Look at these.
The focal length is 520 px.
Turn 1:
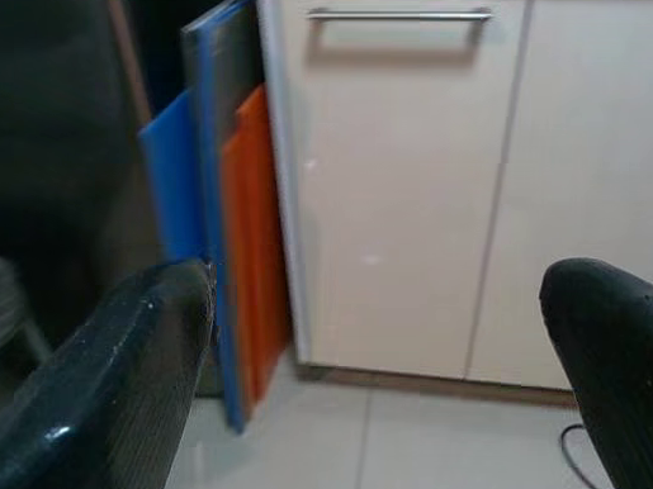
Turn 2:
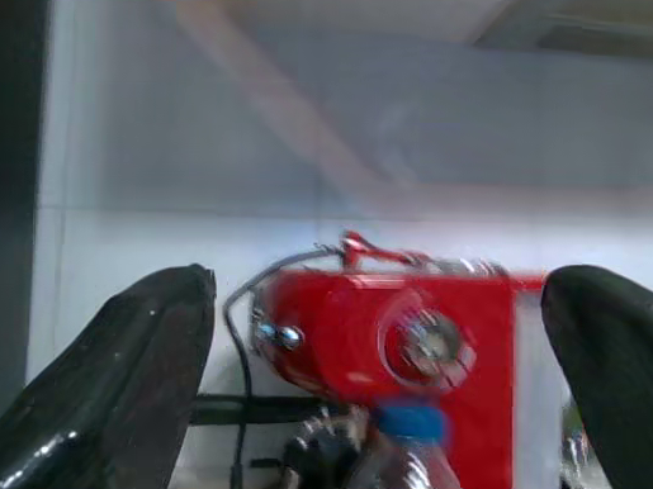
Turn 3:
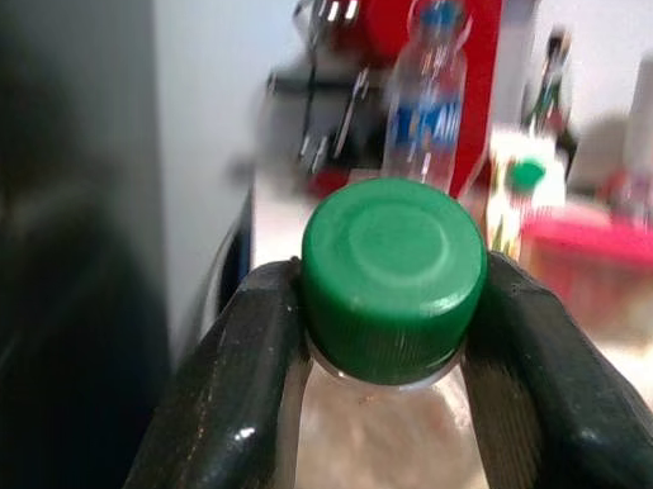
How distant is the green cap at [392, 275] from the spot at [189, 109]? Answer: 0.791 m
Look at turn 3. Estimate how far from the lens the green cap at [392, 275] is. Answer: 0.076 m
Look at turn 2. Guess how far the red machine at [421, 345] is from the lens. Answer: 0.406 m
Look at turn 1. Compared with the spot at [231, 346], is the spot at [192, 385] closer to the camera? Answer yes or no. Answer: yes
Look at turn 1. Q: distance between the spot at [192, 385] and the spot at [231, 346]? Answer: 0.769 m
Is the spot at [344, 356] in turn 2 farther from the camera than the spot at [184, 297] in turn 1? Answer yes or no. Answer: yes
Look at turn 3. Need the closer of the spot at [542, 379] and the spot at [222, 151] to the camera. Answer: the spot at [542, 379]
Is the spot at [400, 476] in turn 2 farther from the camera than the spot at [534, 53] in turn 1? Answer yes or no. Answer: no
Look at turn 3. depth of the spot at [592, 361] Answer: 0.063 m
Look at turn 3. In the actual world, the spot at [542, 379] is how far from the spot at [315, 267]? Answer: 0.034 m
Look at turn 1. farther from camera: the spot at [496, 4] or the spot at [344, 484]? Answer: the spot at [344, 484]
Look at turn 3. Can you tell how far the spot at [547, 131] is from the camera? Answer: 0.749 m
